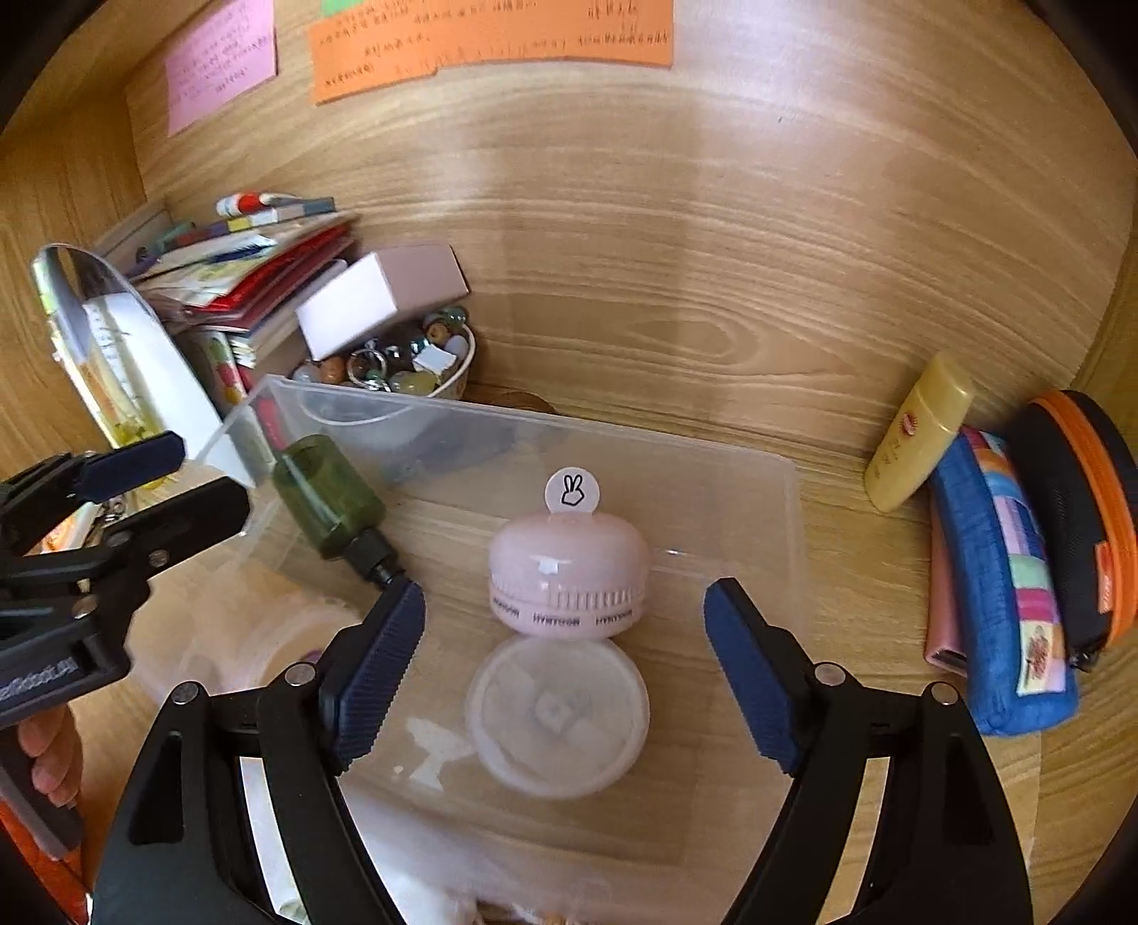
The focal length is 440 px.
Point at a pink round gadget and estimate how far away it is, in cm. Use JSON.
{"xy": [569, 569], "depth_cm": 14.5}
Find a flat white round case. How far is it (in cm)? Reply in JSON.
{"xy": [559, 711], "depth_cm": 13.3}
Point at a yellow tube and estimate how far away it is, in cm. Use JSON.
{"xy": [917, 434], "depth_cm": 17.7}
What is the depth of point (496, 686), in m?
0.137
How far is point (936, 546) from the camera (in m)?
0.188
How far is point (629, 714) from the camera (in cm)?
13.2
